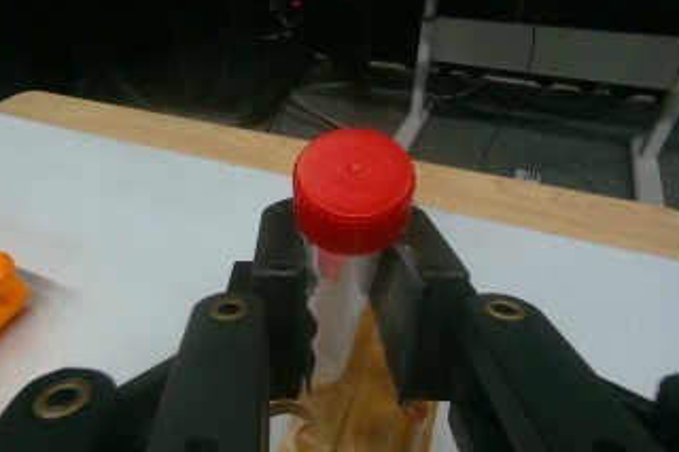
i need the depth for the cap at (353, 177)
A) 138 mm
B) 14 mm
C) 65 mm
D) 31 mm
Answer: C) 65 mm
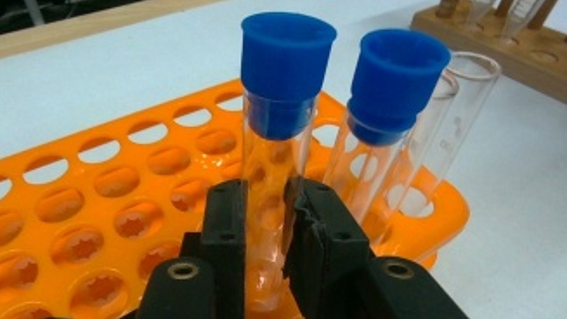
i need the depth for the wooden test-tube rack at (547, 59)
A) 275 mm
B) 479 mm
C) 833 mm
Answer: A) 275 mm
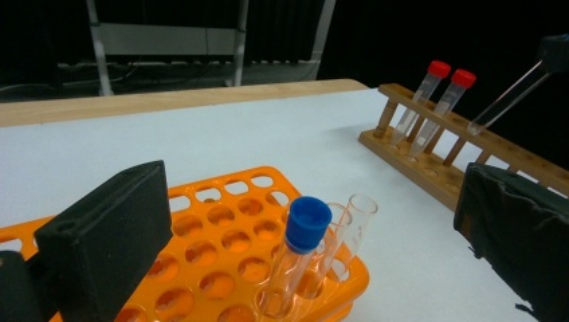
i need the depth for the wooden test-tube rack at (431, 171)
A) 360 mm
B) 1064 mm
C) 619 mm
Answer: A) 360 mm
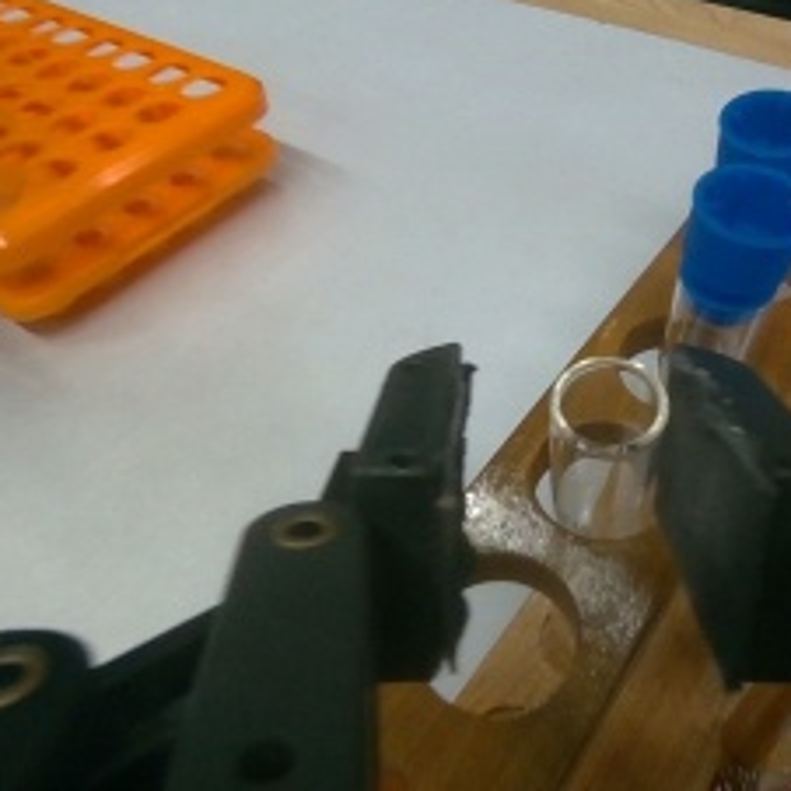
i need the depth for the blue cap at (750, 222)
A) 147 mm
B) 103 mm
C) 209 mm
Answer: B) 103 mm
